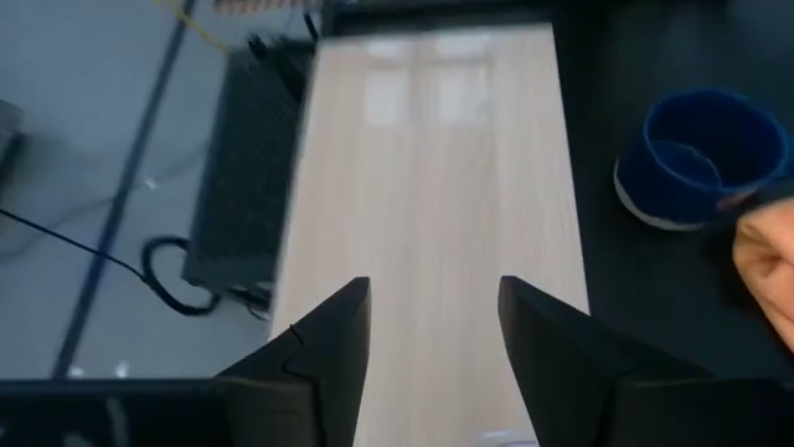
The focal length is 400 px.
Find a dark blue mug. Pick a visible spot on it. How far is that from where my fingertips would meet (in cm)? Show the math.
Where the fingertips would meet: at (437, 297), depth ≈ 11.0 cm
Dark blue mug: at (710, 153), depth ≈ 38.2 cm
Ahead = object depth - fingertip depth = 38.2 - 11.0 = 27.2 cm
Right of the fingertips ≈ 28.8 cm
Down from the fingertips ≈ -9.0 cm
Distance = sqrt(ahead^2 + right^2 + down^2) = sqrt(27.2^2 + 28.8^2 + (-9.0)^2) = 40.6 cm
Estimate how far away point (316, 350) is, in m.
0.066
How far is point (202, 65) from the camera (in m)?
1.883
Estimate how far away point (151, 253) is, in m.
1.160
